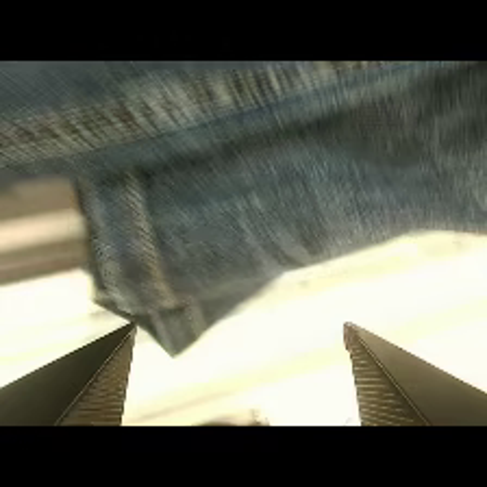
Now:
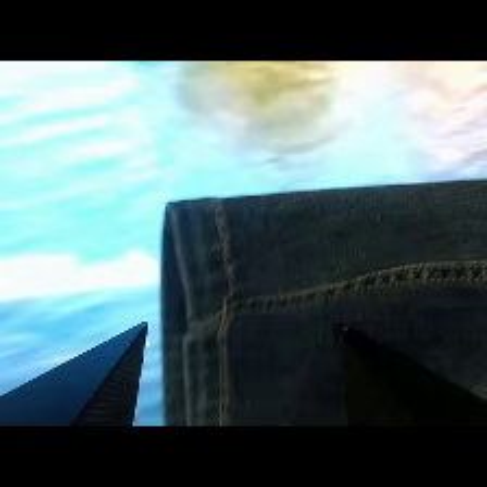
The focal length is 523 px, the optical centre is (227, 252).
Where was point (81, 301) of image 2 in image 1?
out of view
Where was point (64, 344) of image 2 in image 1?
out of view
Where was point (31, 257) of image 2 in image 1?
out of view
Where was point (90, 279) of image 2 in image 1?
out of view
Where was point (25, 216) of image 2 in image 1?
out of view
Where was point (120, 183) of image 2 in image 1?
out of view
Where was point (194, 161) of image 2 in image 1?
out of view
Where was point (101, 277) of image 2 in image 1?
out of view
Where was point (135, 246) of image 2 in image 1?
out of view
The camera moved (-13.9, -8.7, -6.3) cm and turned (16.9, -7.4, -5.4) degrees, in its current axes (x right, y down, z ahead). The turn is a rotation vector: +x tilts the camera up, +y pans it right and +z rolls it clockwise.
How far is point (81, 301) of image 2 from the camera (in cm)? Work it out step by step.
Same point in image 1: out of view, so can't triangulate
Estimated depth ≈ 23.8 cm
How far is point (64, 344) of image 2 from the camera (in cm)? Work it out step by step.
Same point in image 1: out of view, so can't triangulate
Estimated depth ≈ 24.6 cm
